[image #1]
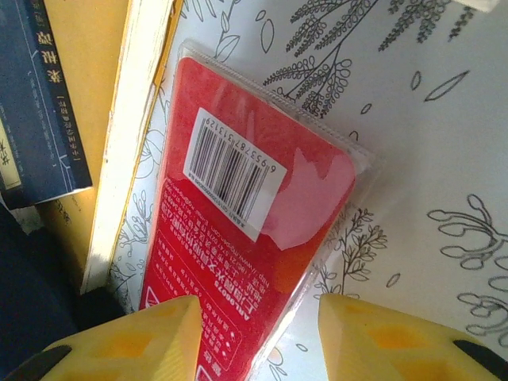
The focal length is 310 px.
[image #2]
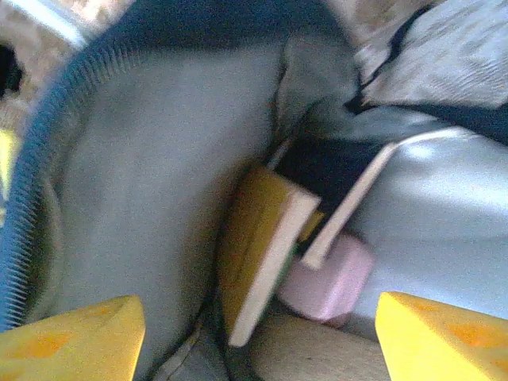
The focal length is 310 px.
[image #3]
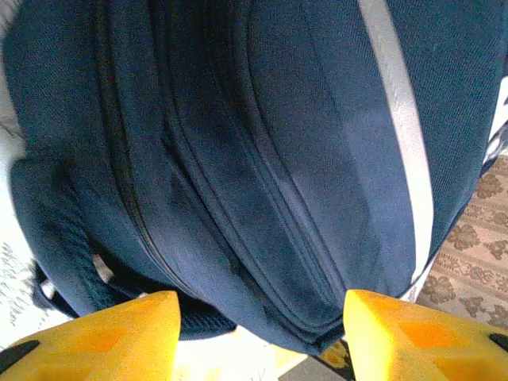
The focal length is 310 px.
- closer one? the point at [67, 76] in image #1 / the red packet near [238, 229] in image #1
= red packet near [238, 229] in image #1
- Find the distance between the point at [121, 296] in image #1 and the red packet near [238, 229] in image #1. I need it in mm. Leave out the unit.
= 148
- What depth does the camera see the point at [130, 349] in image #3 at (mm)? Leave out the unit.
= 62
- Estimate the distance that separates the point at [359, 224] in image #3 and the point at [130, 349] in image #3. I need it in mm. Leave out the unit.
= 129
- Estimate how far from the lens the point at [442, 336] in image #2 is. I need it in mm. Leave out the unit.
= 64
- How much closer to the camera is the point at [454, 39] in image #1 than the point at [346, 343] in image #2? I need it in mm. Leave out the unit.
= 177
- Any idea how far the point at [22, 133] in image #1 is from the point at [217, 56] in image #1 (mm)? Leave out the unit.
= 147
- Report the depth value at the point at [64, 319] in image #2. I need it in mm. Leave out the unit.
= 74
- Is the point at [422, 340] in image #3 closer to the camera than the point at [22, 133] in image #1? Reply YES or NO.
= YES
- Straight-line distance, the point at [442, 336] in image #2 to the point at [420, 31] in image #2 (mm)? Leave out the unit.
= 484
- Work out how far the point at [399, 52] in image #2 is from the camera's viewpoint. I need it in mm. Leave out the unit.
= 443
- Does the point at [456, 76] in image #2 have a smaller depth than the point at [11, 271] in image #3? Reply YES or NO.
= NO
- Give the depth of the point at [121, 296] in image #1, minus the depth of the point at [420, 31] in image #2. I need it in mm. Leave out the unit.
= -221
